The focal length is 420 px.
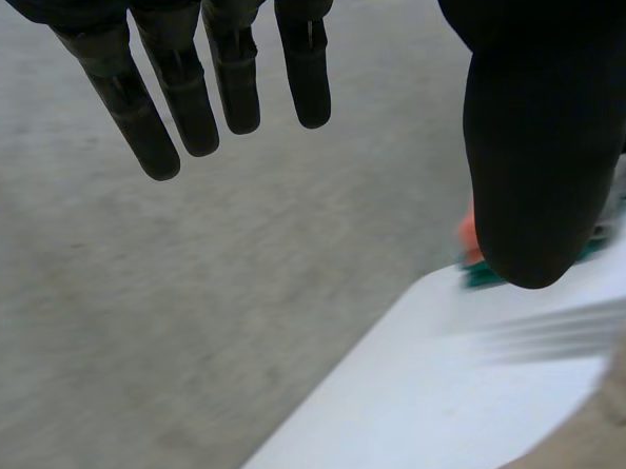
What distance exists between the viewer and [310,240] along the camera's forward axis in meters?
0.855

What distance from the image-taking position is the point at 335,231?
2.944ft

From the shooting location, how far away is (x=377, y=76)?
1164 millimetres

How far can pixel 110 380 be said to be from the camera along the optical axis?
1.916 ft

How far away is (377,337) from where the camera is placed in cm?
78.4

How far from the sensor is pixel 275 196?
0.845 metres

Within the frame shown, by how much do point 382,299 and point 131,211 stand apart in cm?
53.5

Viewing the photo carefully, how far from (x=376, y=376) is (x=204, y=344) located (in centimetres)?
28.0

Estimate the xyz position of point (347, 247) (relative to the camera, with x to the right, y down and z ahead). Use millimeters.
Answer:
(74, 28, 901)

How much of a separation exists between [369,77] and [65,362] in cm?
97.6

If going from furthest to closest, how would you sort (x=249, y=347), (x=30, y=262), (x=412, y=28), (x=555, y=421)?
(x=412, y=28) → (x=249, y=347) → (x=30, y=262) → (x=555, y=421)

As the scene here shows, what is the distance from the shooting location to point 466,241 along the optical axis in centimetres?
63.3

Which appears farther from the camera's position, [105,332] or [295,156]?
[295,156]

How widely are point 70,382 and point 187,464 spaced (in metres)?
0.206

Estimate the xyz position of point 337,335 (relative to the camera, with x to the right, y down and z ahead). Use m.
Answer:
(0.049, 0.199, 0.813)

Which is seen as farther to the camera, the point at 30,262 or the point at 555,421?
the point at 30,262

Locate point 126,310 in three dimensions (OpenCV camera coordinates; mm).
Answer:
(-285, 116, 626)

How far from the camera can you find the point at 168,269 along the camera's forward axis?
2.235 ft

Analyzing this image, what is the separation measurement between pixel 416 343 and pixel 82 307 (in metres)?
0.504

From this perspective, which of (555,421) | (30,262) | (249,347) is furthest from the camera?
(249,347)

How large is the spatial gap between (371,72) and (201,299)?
31.82 inches

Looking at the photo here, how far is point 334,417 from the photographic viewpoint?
588 mm

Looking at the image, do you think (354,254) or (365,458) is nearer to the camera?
(365,458)
